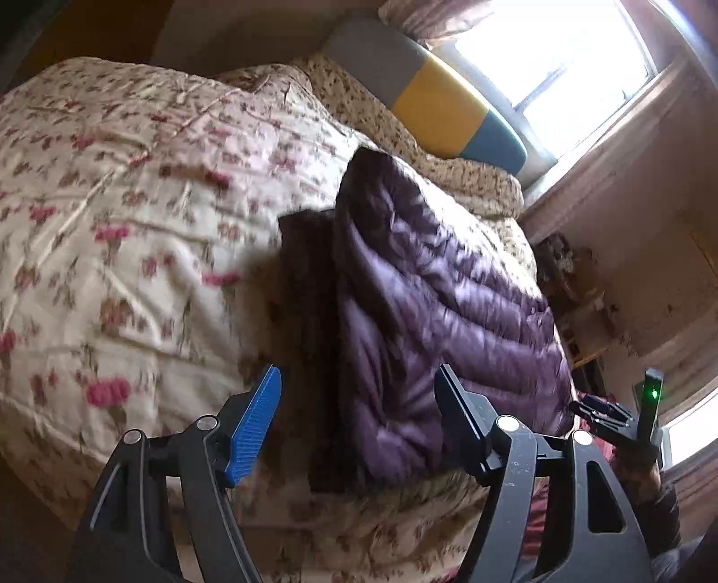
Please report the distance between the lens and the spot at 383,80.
31.8 inches
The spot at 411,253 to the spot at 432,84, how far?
42.0 inches
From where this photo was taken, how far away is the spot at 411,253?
8.1 inches
